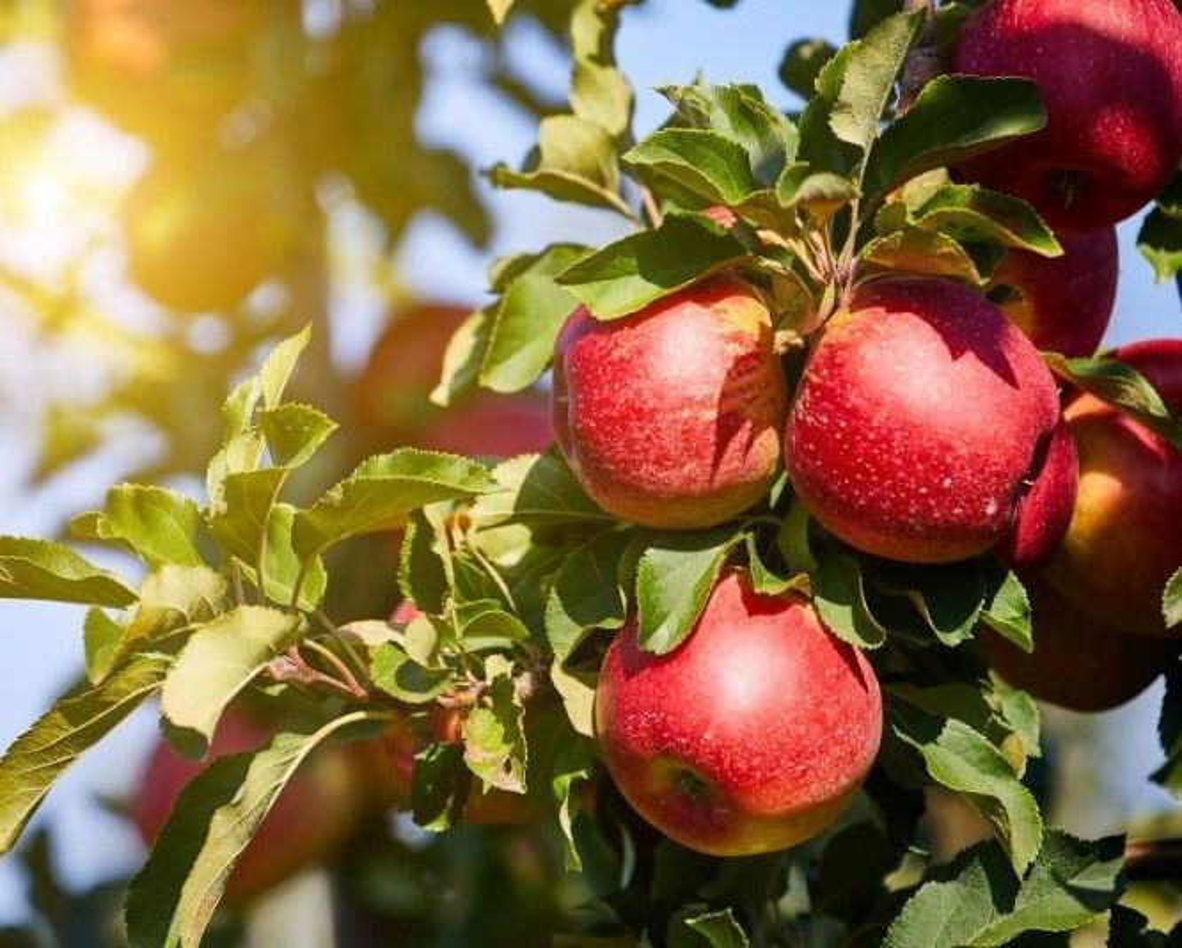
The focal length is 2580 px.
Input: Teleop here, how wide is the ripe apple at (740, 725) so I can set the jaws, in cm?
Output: Roughly 6.8 centimetres.
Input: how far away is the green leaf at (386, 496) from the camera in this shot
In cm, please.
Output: Roughly 60.6 centimetres.
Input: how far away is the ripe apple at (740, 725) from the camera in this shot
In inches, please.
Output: Roughly 24.2 inches.
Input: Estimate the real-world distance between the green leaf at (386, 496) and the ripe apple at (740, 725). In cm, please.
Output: Roughly 10.1 centimetres.
